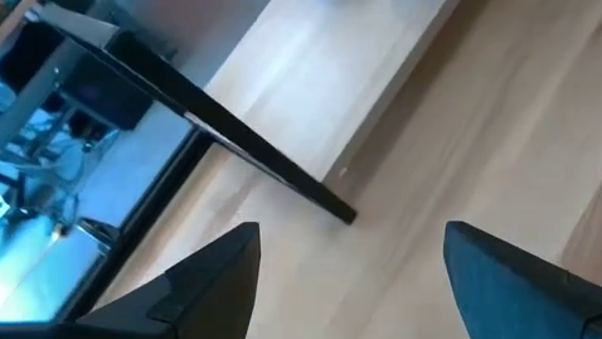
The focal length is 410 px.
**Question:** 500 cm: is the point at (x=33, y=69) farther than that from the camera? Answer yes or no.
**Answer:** no

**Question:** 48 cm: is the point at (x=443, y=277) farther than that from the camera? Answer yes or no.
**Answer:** no

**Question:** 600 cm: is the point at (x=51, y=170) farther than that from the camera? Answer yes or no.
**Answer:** no

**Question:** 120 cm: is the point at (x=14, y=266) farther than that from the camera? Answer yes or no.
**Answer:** yes

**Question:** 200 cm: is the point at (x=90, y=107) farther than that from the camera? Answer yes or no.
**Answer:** yes

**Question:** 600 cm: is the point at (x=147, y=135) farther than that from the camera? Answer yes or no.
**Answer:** no

